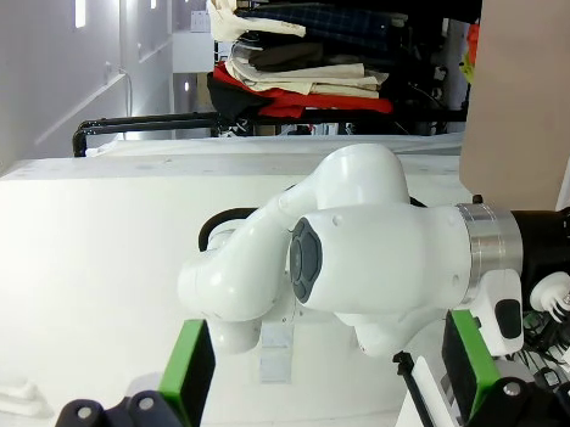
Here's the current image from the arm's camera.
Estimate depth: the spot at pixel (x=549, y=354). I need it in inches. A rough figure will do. 31 in
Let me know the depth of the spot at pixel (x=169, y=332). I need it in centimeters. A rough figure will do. 223 cm
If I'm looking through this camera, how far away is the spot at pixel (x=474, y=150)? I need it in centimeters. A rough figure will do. 87 cm
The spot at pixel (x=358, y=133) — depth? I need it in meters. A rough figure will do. 2.42 m
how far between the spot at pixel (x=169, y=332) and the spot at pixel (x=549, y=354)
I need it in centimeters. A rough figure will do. 189 cm
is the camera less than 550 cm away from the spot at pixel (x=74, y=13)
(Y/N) Y
